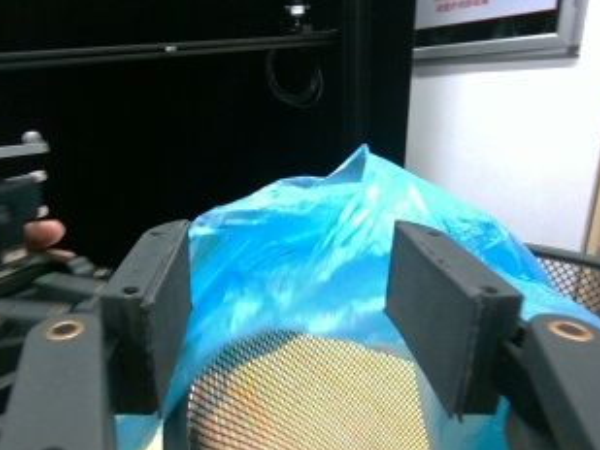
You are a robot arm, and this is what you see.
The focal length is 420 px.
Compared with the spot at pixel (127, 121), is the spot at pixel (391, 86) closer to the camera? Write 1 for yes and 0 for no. 0
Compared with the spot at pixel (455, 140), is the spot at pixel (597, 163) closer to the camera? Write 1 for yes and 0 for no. 1
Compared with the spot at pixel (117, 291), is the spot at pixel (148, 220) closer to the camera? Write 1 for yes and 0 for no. 0
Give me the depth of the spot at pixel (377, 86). 154 cm
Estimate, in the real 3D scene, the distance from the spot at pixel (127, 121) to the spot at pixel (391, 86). 90 cm
